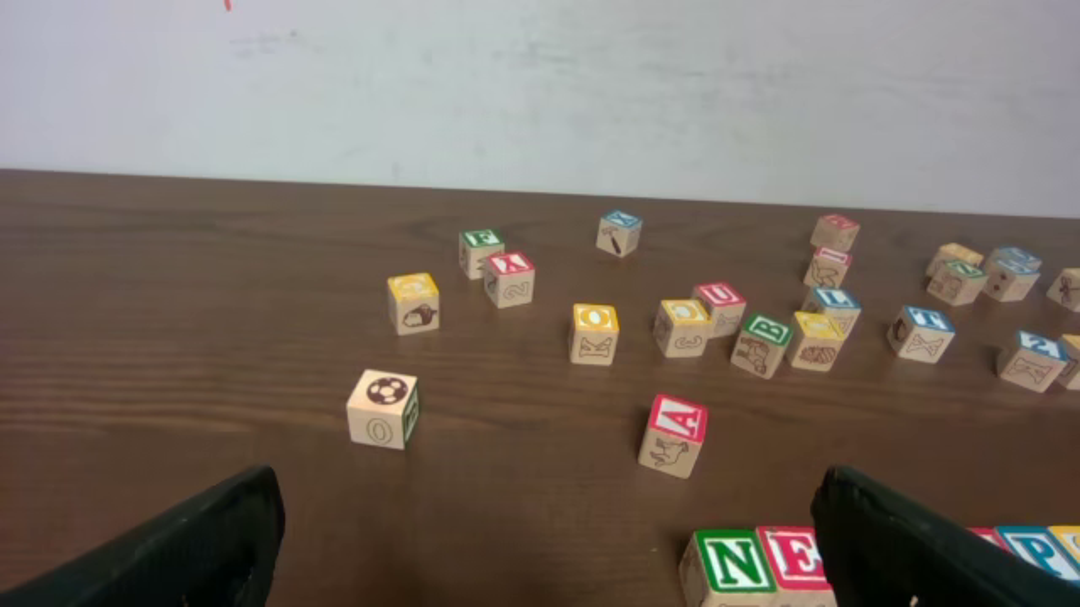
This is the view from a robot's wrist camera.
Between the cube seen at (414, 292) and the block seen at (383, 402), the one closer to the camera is the block.
